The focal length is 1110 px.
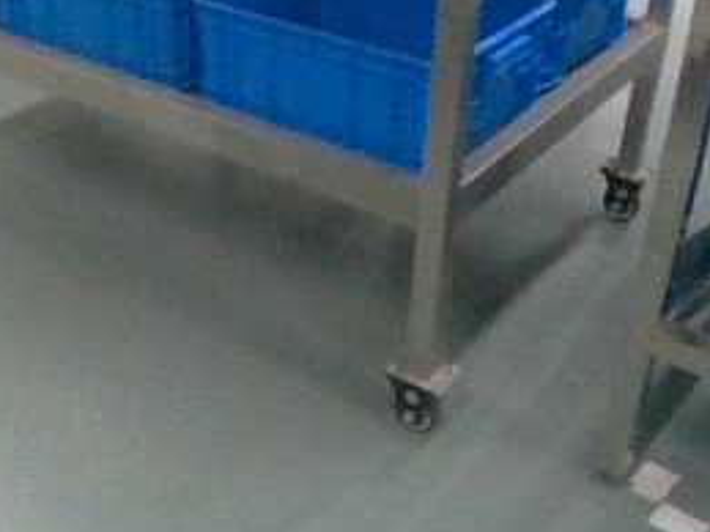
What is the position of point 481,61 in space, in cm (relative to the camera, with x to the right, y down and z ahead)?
(16.3, -26.8, 145.5)

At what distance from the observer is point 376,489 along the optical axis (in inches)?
60.21

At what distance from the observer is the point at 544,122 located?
64.12 inches

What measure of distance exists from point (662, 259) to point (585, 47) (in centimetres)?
57.2

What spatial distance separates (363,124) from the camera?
1.498 m

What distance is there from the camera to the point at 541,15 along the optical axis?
1.565 meters

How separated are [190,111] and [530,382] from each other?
2.187 ft

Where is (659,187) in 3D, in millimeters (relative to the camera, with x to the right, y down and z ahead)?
(353, -91, 1308)

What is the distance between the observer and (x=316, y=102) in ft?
5.011

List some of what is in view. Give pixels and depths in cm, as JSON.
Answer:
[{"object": "shelf", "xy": [689, 102], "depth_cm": 124.5}]

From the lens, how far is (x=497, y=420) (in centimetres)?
165.8

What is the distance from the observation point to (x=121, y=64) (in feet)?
5.659

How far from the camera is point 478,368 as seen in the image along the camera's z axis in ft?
5.775
